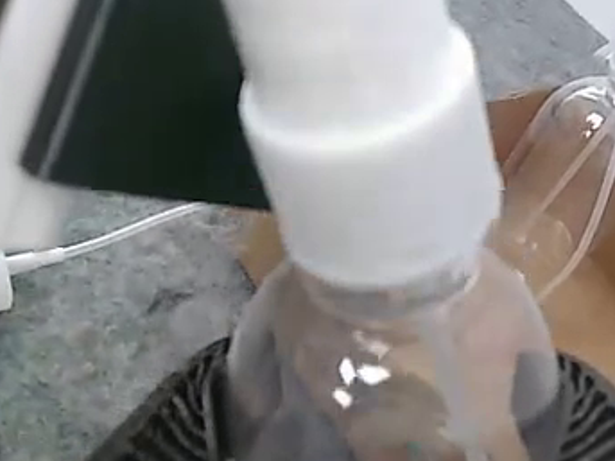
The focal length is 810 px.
depth of the surface at column 578, row 408
Answer: 0.107m
Is it the surface at column 452, row 81 or the surface at column 445, row 452 that's closer to the camera?
Answer: The surface at column 452, row 81
In this picture, how far from the camera is the surface at column 348, row 11?
Answer: 0.068m
The surface at column 567, row 447 is how far from the camera?
Answer: 0.101m
I need the actual distance from the surface at column 312, row 325 to the surface at column 452, row 81, not the on-screen one.
Answer: 0.036m
Compute the norm of the vector from the surface at column 578, row 408 to the surface at column 135, row 449.
Answer: 0.057m
Estimate how far from the lens the surface at column 135, row 449 is.
Answer: 0.104m
Guess how far the surface at column 312, row 325 is from the lens.
Answer: 0.096m
